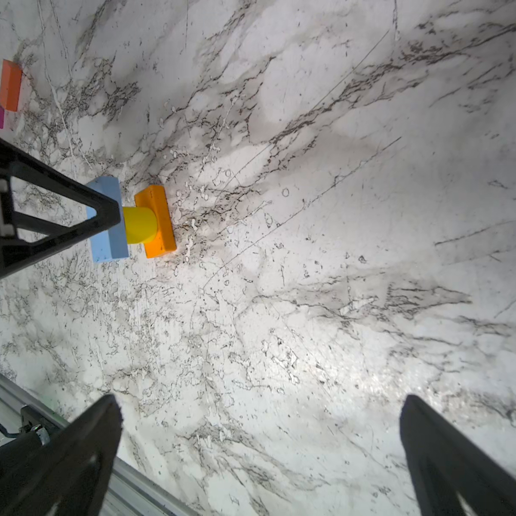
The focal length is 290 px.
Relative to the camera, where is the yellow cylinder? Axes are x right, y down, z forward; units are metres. (-0.102, -0.024, 0.243)
